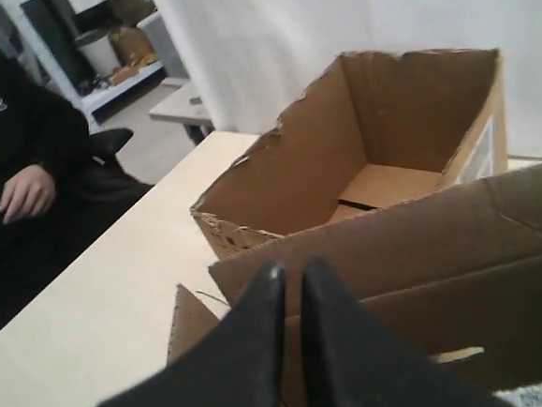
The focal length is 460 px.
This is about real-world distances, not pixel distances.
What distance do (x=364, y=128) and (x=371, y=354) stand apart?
0.617m

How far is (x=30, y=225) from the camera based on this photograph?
2.908ft

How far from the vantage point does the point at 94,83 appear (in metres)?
3.444

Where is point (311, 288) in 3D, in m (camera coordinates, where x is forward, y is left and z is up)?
(0.099, -0.009, -0.018)

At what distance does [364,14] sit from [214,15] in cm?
25.6

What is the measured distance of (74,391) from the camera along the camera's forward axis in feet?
1.863

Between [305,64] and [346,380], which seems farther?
[305,64]

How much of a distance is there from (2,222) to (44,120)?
0.251 metres

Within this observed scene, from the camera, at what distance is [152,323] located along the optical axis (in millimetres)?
621

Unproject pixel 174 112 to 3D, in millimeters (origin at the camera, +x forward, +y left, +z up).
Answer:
(1111, 232, 220)

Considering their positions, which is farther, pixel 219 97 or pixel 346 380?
pixel 219 97

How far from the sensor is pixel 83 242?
0.899m

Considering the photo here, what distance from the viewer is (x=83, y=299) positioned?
2.290ft

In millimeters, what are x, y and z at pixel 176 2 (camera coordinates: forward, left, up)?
(744, 153, 325)

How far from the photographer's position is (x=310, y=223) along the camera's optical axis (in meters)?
0.616

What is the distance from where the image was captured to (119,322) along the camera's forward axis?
2.095ft

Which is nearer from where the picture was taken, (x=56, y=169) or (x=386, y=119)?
(x=386, y=119)

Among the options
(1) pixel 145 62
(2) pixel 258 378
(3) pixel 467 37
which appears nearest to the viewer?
(2) pixel 258 378

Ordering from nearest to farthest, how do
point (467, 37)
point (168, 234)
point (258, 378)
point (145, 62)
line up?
point (258, 378) < point (467, 37) < point (168, 234) < point (145, 62)

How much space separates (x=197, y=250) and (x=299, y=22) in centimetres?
36.5

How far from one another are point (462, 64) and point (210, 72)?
1.502ft

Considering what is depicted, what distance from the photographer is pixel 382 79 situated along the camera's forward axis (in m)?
0.587

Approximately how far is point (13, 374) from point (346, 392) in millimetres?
687
